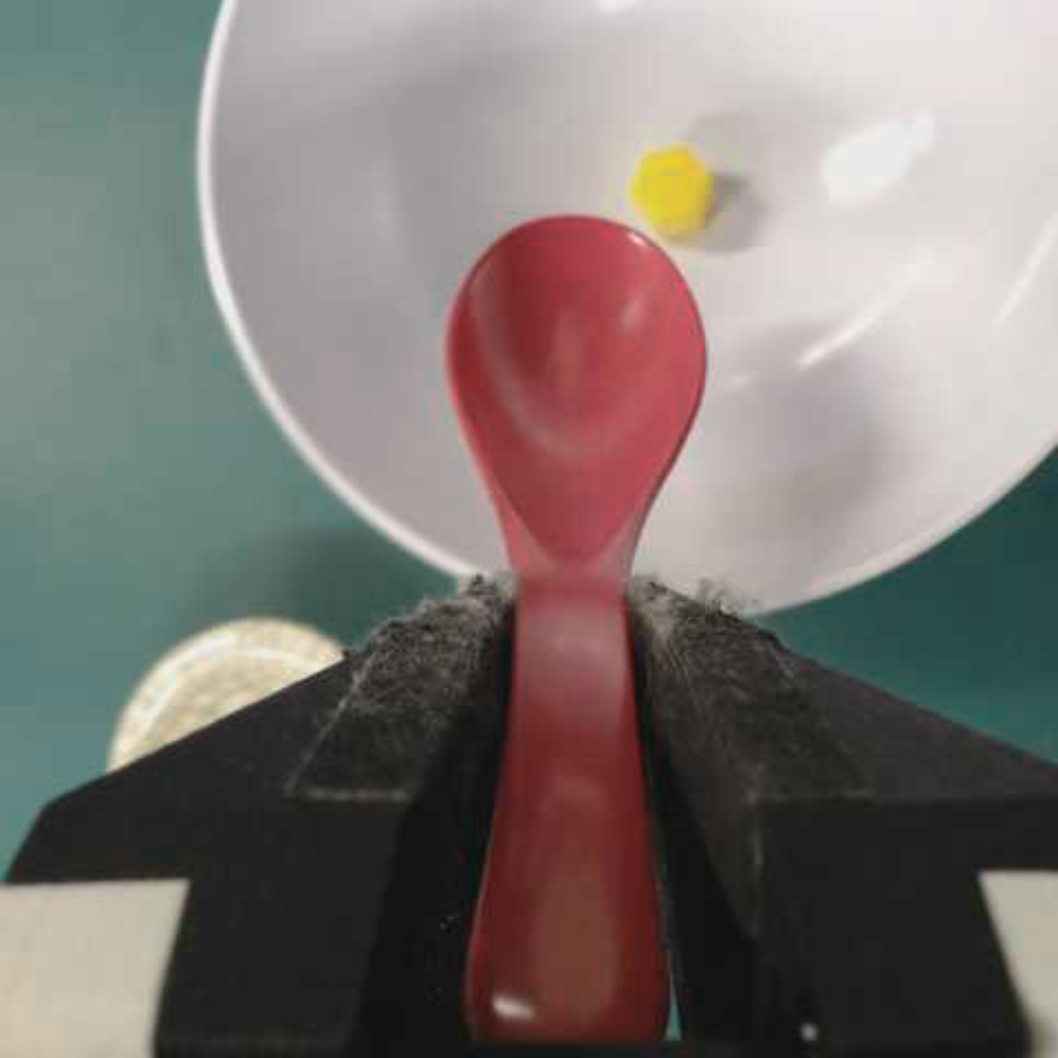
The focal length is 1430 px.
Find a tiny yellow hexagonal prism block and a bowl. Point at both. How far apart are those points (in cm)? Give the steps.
Tiny yellow hexagonal prism block: at (668, 181), depth ≈ 26.1 cm
Bowl: at (924, 270), depth ≈ 25.8 cm
Difference in the image plane ≈ 4.9 cm
Depth difference = 26.1 - 25.8 = 0.3 cm
Straight-line distance = √(difference in the image plane² + depth difference²) = √(4.9² + 0.3²) = 4.9 cm
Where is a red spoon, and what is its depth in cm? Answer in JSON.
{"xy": [576, 342], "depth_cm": 17.8}
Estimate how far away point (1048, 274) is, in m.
0.231
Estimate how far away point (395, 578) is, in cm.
29.8
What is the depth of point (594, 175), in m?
0.279
